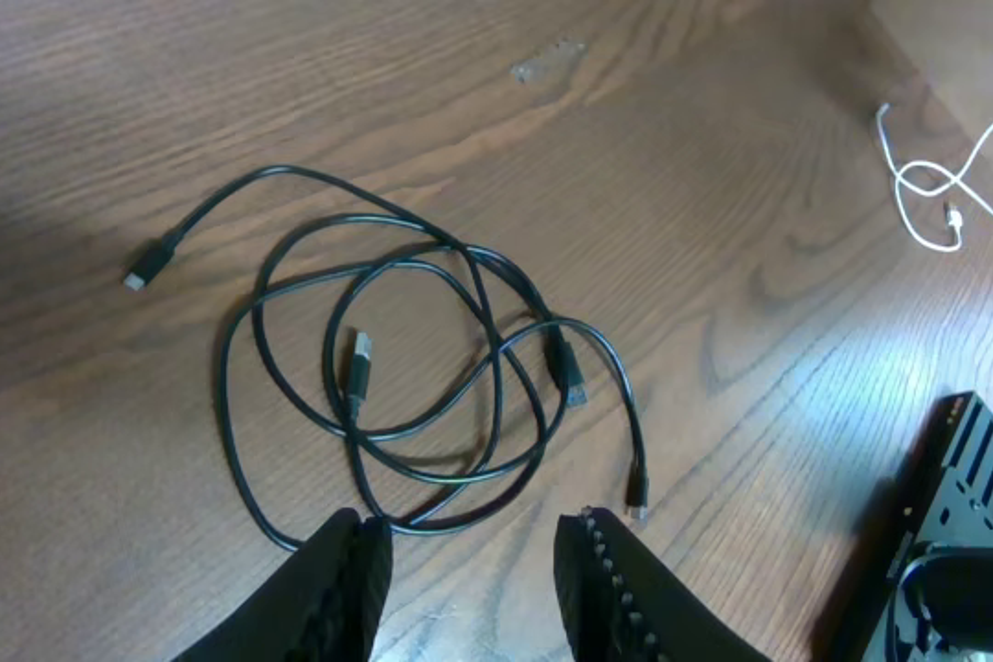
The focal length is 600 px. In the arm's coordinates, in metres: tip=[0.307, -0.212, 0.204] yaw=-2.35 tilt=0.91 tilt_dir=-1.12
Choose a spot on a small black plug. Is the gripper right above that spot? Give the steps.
Small black plug: at (153, 258)
Going straight down, the gripper lands at: (288, 558)
Gap right in the picture: about -0.081 m
Gap up in the picture: about 0.133 m
Picture right, in the arm's axes = (cos(yaw), sin(yaw)) = (cos(-2.35), sin(-2.35)) = (-0.703, -0.711)
Picture up, in the arm's axes = (-sin(yaw), cos(yaw)) = (0.711, -0.703)
Move = gap right * picture right + gap up * picture up = -0.081 * (-0.703, -0.711) + 0.133 * (0.711, -0.703) = (0.152, -0.036) m
Target = tip + move = (0.307, -0.212) + (0.152, -0.036) = (0.459, -0.248) m
Distance to move = sqrt(0.152^2 + (-0.036)^2) = 0.156 m
Lined up (within 0.02 m)? 0.156 >= 0.02, so no
